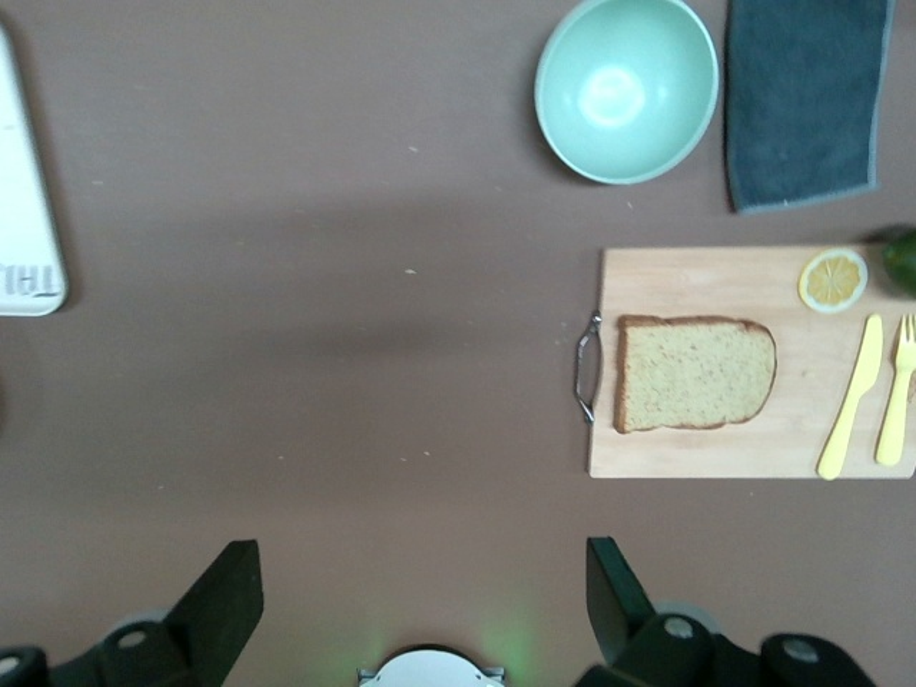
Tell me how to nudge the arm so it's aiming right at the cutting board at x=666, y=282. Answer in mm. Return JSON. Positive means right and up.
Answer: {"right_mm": 200, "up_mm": 77}
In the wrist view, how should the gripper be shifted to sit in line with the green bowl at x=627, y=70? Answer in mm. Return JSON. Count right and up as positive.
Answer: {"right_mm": 148, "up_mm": 247}
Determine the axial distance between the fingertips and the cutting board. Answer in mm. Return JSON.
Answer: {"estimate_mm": 348}
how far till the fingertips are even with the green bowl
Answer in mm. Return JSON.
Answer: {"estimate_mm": 308}
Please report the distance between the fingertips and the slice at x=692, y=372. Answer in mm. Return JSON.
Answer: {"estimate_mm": 433}
